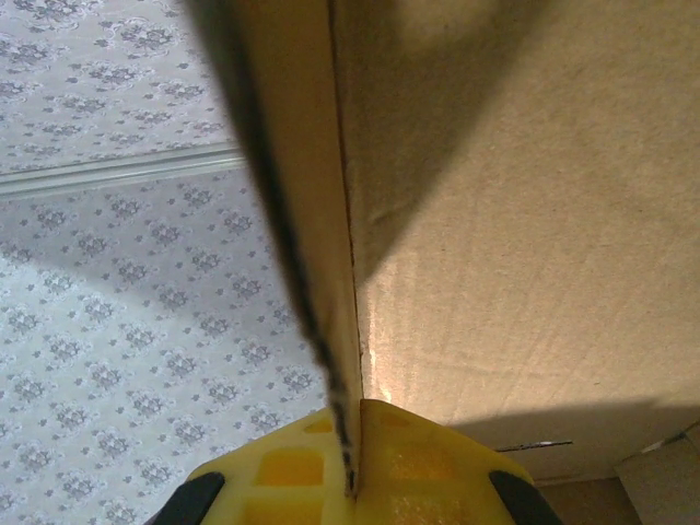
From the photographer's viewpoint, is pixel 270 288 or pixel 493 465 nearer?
pixel 493 465

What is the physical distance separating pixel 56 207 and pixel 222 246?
30.5 cm

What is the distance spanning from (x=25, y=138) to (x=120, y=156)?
0.455 feet

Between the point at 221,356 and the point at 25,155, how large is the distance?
1.460 ft

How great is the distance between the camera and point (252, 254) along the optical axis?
0.76 m

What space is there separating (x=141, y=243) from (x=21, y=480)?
1.444ft

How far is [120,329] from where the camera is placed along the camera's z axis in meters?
0.74

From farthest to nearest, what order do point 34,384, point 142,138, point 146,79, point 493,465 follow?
point 34,384 > point 142,138 > point 146,79 > point 493,465

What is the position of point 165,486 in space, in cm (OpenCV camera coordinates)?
(-31.5, 37.8, 71.7)

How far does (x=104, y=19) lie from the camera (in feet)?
1.36

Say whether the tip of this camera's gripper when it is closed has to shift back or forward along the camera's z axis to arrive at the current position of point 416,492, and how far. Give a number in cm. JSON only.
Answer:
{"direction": "back", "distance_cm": 3.3}

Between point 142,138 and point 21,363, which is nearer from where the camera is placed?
point 142,138

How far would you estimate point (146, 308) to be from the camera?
746mm

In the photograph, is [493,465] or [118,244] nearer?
[493,465]

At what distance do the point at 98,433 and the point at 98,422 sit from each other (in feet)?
0.06

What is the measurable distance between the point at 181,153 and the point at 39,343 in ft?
1.35

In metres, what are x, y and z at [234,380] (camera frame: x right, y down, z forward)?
(-0.202, 0.203, 0.738)

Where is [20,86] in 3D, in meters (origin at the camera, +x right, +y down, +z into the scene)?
(-0.388, -0.206, 0.495)

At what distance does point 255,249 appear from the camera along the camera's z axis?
76.3 centimetres

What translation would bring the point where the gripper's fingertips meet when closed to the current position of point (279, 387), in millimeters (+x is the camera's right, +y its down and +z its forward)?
(-126, 181, 645)

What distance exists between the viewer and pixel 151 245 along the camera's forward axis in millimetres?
757

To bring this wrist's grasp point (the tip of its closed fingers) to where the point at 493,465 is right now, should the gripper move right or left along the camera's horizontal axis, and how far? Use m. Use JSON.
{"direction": "right", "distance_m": 0.021}

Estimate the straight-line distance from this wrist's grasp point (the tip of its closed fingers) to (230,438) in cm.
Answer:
71.9

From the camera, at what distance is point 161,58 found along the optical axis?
1.601 feet

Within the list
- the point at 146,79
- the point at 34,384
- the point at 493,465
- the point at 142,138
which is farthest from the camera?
the point at 34,384

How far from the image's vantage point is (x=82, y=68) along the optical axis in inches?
18.93

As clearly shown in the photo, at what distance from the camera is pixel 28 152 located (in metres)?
0.66
